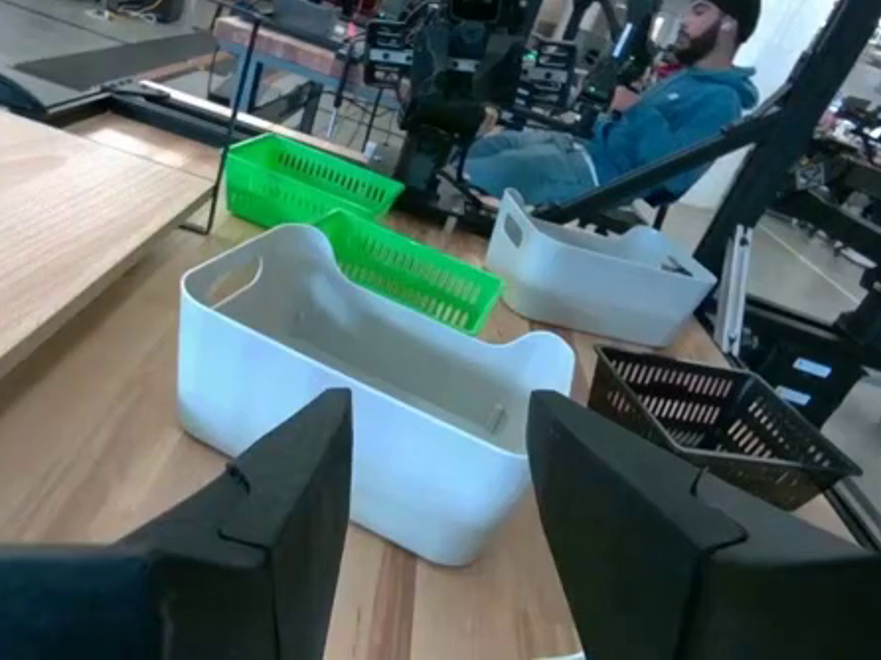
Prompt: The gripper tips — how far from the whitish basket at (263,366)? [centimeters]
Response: 19.9

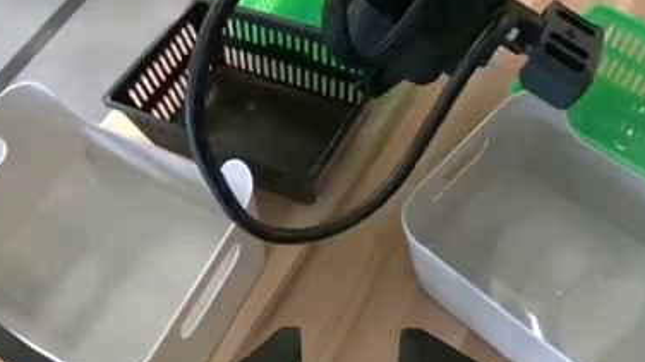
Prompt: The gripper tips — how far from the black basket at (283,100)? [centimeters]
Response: 39.3

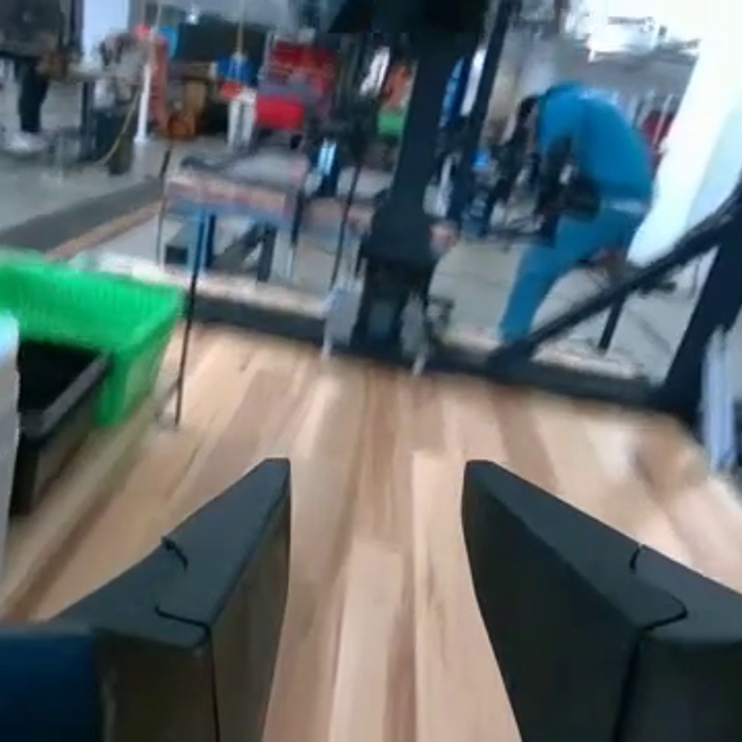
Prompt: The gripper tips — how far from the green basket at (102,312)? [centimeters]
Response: 43.6

